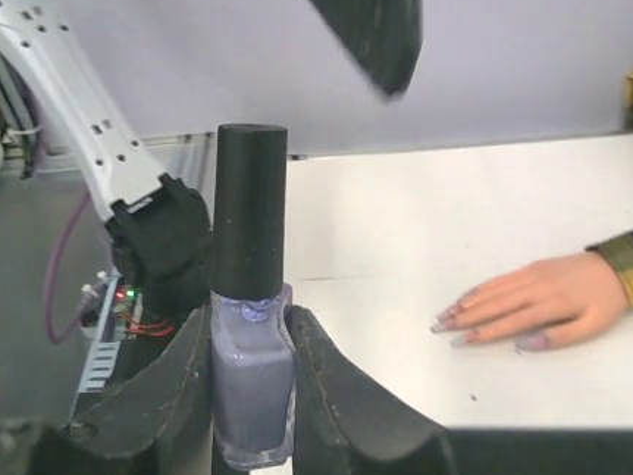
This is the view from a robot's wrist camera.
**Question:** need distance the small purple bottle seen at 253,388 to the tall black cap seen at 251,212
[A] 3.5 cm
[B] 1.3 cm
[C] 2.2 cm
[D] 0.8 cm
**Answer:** A

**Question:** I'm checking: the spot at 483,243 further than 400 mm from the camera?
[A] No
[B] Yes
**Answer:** B

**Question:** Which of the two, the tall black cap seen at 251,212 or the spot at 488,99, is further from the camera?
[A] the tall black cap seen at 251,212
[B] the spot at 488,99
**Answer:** B

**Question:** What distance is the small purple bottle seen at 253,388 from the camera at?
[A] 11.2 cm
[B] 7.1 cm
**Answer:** A

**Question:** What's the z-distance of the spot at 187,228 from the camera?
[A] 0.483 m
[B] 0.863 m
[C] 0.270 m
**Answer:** A

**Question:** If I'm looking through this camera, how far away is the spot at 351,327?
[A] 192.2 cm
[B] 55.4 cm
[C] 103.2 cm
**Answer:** B

